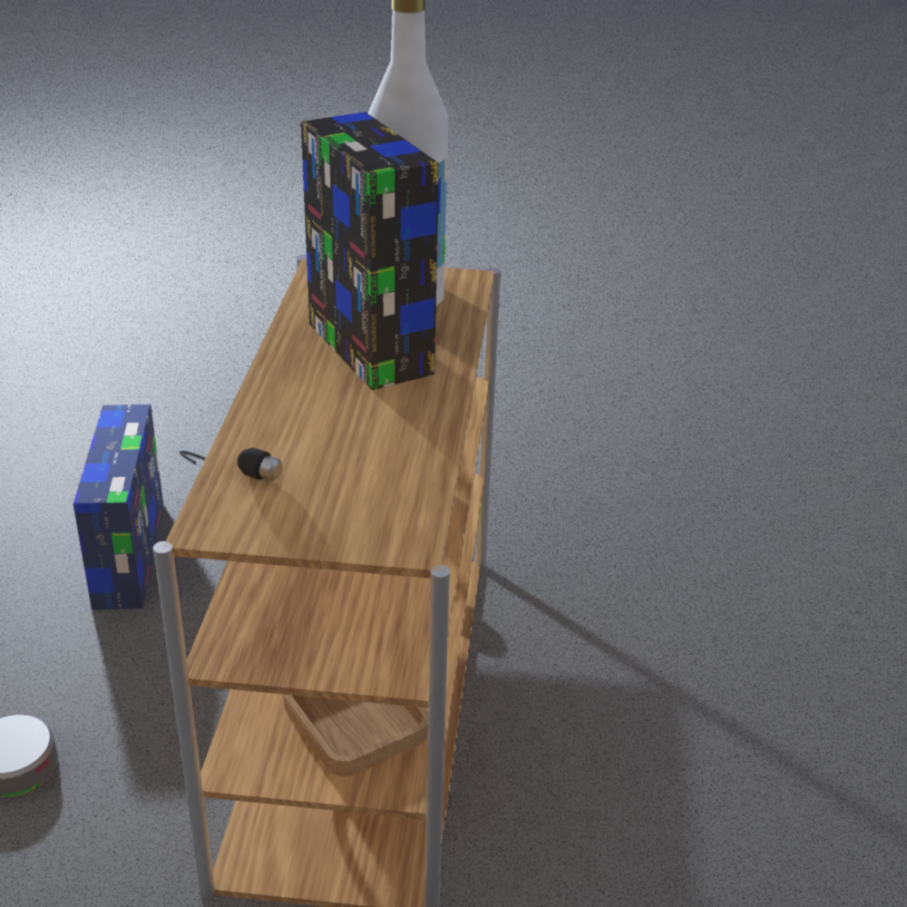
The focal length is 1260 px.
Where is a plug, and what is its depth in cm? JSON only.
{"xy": [259, 464], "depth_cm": 99.6}
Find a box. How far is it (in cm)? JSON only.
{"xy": [371, 247], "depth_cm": 104.9}
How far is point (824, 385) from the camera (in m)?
1.96
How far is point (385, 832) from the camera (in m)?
1.21
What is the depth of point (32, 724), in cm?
127.8
